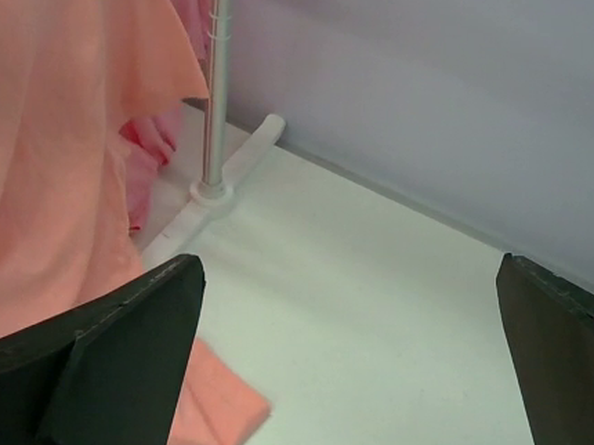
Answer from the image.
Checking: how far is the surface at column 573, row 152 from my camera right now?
about 0.670 m
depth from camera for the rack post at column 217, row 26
about 0.526 m
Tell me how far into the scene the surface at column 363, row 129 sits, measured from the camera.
about 0.785 m
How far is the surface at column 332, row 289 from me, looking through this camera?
about 0.686 m
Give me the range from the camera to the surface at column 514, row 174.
about 0.729 m
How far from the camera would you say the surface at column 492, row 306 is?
about 0.715 m
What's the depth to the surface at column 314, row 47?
about 0.731 m
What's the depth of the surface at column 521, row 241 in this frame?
about 0.800 m
